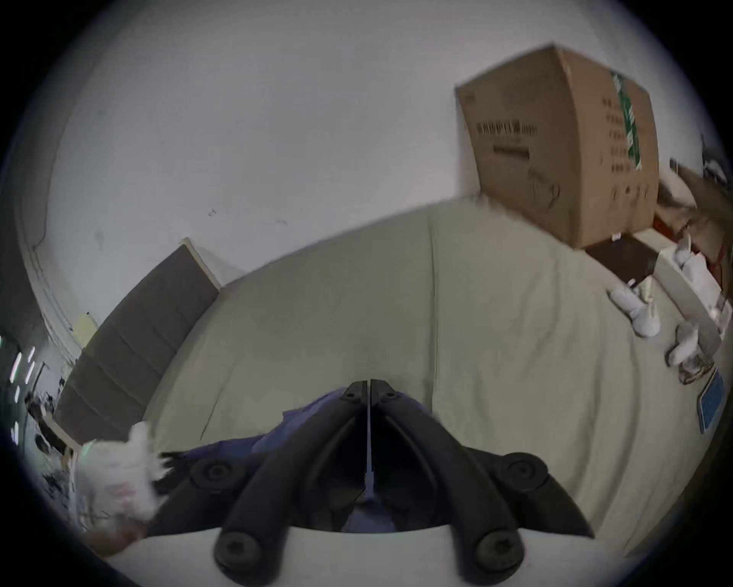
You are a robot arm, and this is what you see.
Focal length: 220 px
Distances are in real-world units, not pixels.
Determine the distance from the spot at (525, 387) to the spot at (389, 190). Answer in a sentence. The straight-line distance between the spot at (525, 387) and the spot at (389, 190) is 880 millimetres.
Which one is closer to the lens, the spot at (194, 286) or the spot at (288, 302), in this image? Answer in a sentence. Comparing the spot at (194, 286) and the spot at (288, 302), the smaller distance from the camera belongs to the spot at (288, 302).
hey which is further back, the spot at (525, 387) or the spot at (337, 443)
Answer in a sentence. Looking at the spot at (525, 387) and the spot at (337, 443), the one further back is the spot at (525, 387).
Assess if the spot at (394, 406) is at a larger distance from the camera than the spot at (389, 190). no
